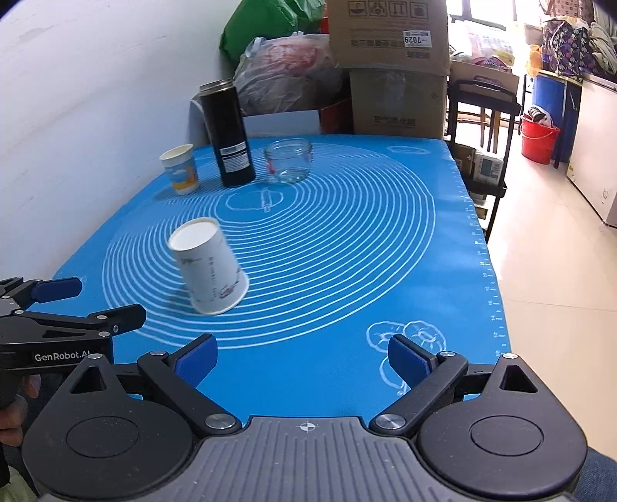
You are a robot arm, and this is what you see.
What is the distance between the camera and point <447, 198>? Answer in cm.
The camera is 39.4 centimetres from point <447, 198>.
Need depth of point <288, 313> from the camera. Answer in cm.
Somewhere near 27.2 centimetres.
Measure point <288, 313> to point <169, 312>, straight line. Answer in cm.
I get 13.6 centimetres.
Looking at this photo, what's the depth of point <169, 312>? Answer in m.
I'd estimate 0.290 metres.
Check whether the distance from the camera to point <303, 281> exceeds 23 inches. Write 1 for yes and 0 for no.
0
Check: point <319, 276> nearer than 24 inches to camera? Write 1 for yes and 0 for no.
1
